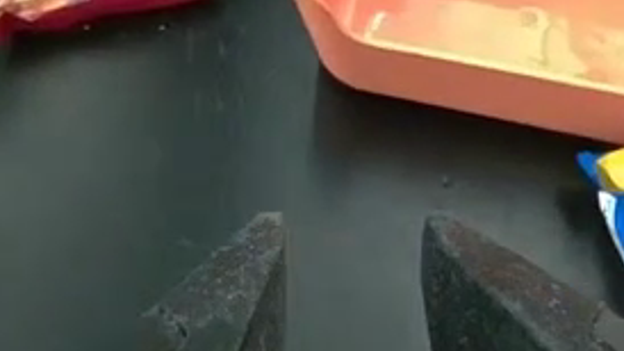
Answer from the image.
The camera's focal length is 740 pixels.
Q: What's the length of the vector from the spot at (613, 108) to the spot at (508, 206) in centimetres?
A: 5.6
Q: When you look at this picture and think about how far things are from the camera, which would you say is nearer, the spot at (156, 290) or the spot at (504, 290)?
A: spot at (504, 290)
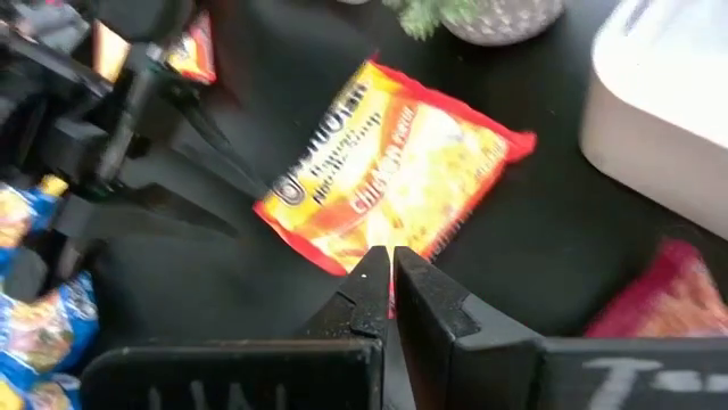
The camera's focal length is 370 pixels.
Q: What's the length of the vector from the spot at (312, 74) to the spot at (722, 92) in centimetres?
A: 25.3
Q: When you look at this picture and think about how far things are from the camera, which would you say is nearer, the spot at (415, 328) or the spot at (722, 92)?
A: spot at (415, 328)
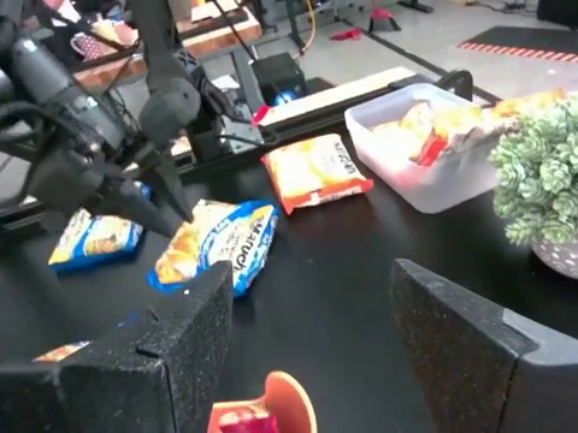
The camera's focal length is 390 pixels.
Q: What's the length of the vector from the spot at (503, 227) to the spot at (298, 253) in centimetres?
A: 20.3
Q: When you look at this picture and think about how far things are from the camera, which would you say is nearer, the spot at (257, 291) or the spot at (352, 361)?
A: spot at (352, 361)
